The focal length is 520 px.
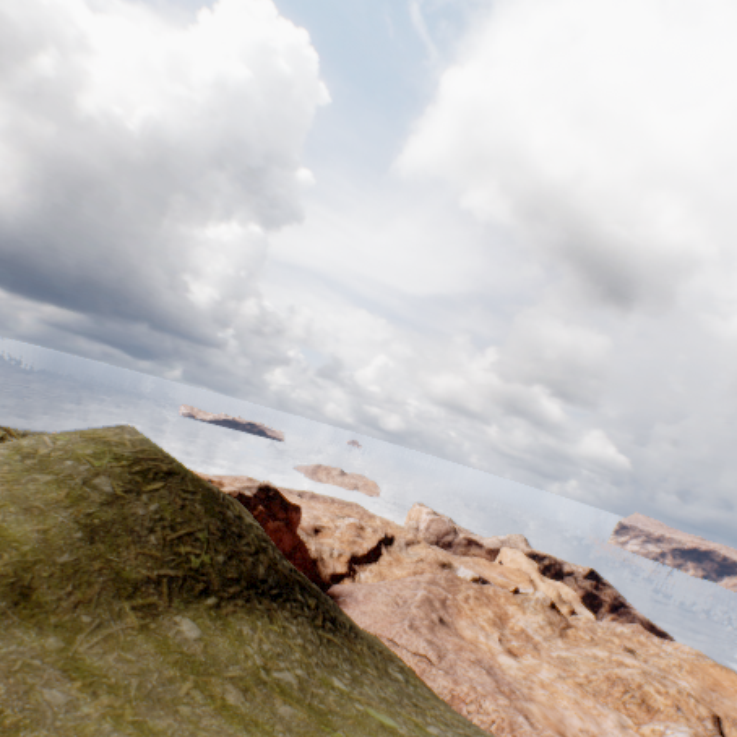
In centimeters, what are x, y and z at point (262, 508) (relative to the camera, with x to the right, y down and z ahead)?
(-876, 1205, 4233)

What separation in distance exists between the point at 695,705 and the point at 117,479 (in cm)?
4381

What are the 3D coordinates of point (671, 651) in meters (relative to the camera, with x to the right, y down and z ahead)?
(34.02, 32.30, 54.91)

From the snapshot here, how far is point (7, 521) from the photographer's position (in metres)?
18.2

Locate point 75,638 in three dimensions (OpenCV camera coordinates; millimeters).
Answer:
(-8810, 8289, 15222)

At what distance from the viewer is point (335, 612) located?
2877cm

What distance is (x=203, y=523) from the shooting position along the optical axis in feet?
77.8

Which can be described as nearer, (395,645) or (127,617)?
(127,617)

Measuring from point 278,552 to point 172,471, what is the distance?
282 inches

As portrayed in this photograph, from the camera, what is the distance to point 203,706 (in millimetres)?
14661

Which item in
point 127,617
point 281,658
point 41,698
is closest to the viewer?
point 41,698

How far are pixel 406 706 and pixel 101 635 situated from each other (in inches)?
553

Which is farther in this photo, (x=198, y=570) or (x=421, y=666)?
(x=421, y=666)

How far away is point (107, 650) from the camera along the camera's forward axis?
1541cm

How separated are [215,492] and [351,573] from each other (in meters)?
33.5

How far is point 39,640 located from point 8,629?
3.21 ft

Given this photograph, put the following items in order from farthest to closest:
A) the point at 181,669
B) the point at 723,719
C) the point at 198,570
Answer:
the point at 723,719
the point at 198,570
the point at 181,669

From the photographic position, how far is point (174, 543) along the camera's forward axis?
21464 mm

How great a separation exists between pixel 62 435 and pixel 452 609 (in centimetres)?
3577

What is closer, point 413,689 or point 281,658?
point 281,658

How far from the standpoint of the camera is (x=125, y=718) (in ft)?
42.3

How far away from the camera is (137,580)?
61.4ft

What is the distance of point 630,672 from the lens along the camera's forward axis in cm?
3897
